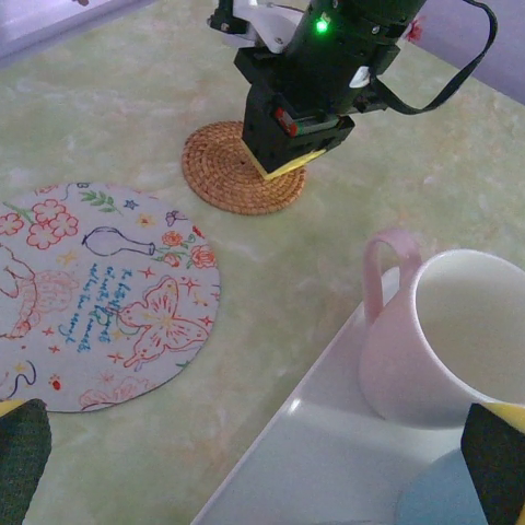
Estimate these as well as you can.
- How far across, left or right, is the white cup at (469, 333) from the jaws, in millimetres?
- For the white cup at (469, 333): 126 mm to the right.
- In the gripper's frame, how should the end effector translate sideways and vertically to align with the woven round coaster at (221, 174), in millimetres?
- The sideways and vertical offset from the gripper's axis to the woven round coaster at (221, 174) is 30 mm to the left and 38 mm down.
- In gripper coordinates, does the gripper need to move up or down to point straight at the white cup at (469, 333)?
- In the gripper's own frame, the vertical direction toward the white cup at (469, 333) is down.
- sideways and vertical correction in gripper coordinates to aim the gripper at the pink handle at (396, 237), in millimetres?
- In the gripper's frame, pointing the fingers straight at the pink handle at (396, 237) calls for a shift of 77 mm to the right and 31 mm down.
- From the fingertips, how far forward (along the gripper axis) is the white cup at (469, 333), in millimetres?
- The white cup at (469, 333) is 133 mm ahead.
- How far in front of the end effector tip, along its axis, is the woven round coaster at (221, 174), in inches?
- 11.0 in in the pointing direction.
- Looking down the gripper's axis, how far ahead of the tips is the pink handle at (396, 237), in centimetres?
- 14.5 cm forward.
